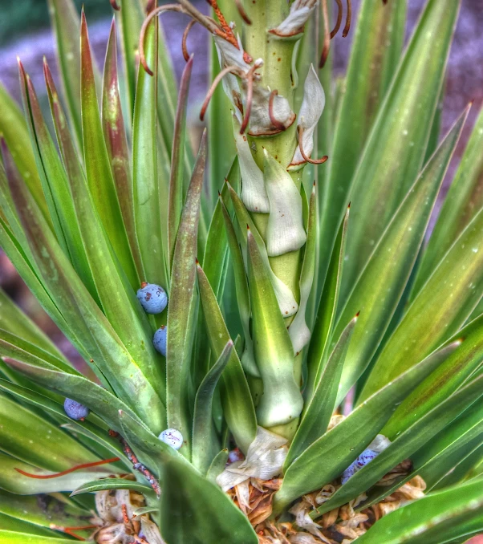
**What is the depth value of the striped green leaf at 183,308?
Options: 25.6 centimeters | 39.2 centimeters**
25.6 centimeters

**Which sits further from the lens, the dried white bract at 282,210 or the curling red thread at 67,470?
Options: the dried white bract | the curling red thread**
the curling red thread

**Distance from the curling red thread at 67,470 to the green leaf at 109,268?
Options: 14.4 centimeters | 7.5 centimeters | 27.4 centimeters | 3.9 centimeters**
7.5 centimeters

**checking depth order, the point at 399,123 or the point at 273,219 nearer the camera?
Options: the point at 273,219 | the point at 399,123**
the point at 273,219

